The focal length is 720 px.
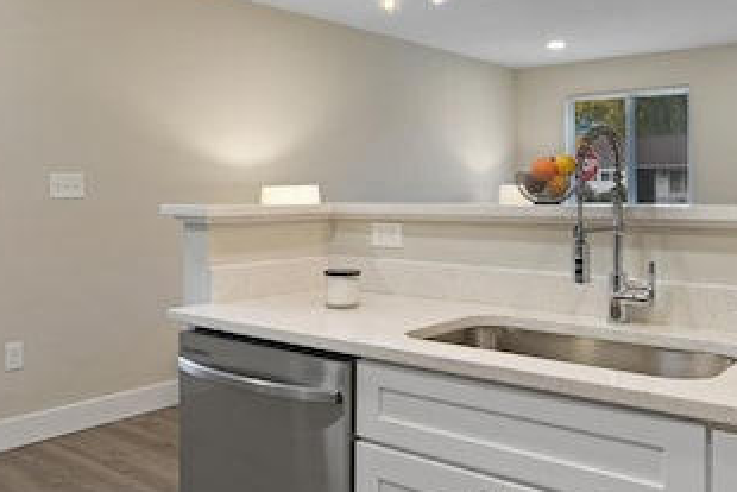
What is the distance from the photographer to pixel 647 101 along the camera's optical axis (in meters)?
6.68

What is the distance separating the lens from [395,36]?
589 centimetres

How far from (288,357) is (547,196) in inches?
31.6

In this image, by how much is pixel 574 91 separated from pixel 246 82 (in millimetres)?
3723

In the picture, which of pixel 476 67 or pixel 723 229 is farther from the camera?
pixel 476 67

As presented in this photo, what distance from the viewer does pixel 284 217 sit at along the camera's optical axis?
238 cm

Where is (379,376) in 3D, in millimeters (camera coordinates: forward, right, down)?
(1623, 29, 286)

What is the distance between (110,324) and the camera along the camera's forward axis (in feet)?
13.5

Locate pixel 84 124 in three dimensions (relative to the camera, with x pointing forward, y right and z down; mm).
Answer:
(3943, -1509, -661)

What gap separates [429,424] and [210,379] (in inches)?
26.3

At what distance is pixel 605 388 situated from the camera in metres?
1.26

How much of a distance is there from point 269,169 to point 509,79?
11.6 ft

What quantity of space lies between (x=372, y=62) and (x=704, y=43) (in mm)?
2956

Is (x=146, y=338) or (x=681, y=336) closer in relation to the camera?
(x=681, y=336)

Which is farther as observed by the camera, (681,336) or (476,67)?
(476,67)

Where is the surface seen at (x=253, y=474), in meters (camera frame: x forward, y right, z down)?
(1.87, -0.28, 0.57)

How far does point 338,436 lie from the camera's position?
168 centimetres

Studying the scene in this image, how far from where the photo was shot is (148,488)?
3222mm

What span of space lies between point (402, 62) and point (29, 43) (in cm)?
311

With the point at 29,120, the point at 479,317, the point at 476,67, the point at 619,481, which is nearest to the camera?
the point at 619,481

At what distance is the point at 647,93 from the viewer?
662cm

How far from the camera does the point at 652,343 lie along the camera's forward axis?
1681 mm

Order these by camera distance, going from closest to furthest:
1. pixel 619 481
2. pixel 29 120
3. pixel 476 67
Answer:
pixel 619 481, pixel 29 120, pixel 476 67
